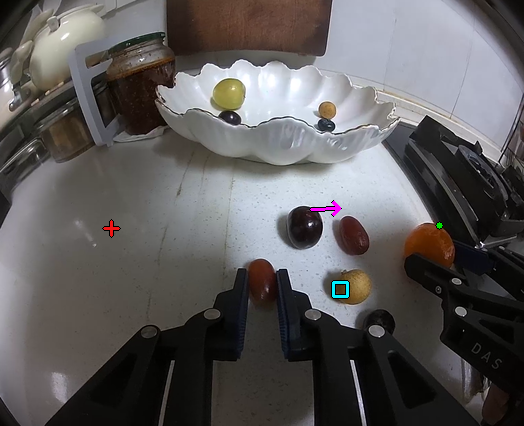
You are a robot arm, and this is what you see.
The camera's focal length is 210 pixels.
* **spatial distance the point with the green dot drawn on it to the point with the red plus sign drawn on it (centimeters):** 31.7
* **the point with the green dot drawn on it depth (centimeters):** 15.9
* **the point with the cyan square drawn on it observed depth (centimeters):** 11.1
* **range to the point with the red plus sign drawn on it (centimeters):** 14.9
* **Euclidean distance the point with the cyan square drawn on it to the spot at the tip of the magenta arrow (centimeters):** 7.8
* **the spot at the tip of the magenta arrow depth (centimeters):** 16.9
